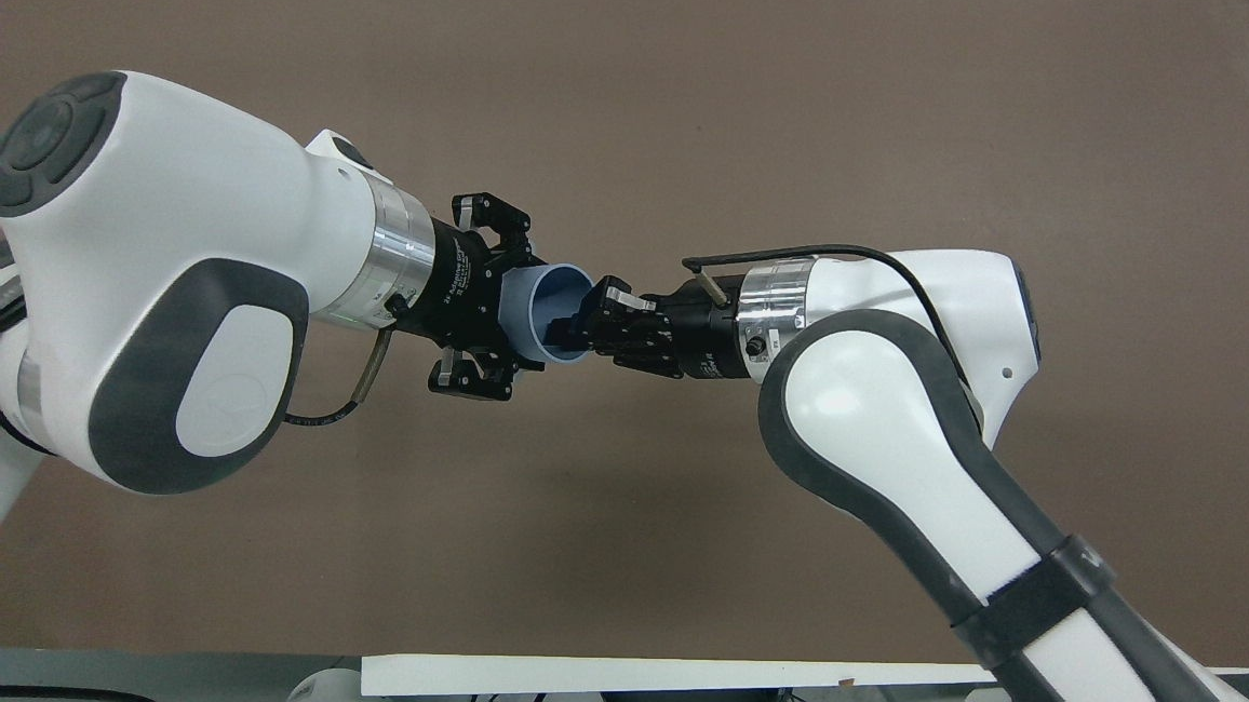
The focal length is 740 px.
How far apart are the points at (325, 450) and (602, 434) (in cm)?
31.1
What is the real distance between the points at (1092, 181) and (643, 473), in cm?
63.1
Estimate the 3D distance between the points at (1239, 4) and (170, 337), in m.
1.112
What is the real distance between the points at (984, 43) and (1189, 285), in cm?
36.9
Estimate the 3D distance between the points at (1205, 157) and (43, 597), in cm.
142.2
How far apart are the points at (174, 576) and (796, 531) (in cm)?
69.4
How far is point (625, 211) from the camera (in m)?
0.865
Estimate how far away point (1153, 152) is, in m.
0.876
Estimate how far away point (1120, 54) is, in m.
0.882
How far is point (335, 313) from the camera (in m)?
0.399
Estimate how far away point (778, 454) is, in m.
0.365
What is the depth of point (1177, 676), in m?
0.281
